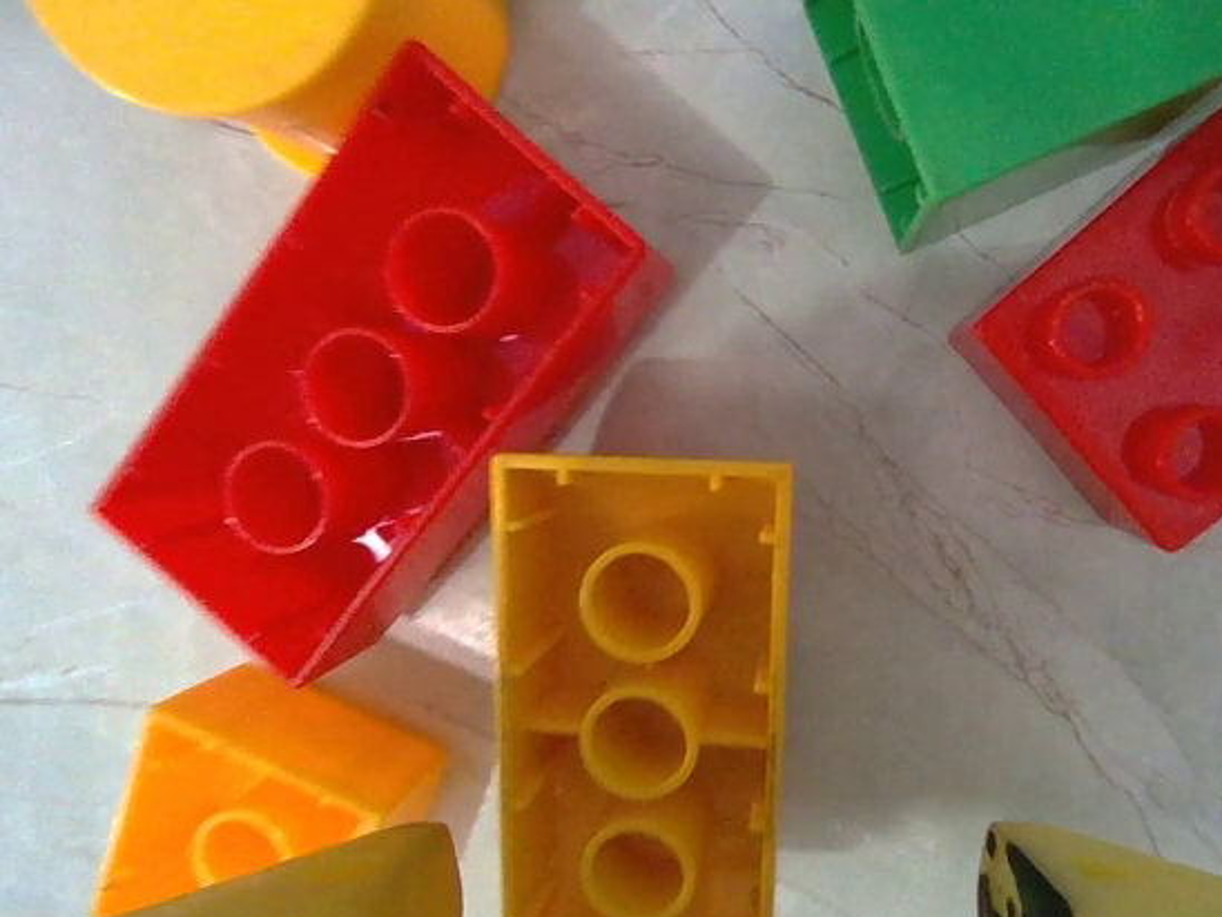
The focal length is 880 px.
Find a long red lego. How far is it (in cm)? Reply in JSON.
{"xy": [369, 380], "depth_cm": 9.9}
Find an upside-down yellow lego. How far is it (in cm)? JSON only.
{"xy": [643, 726], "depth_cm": 10.7}
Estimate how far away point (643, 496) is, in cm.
10.1
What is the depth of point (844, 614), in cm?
11.4
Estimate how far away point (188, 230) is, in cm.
11.6
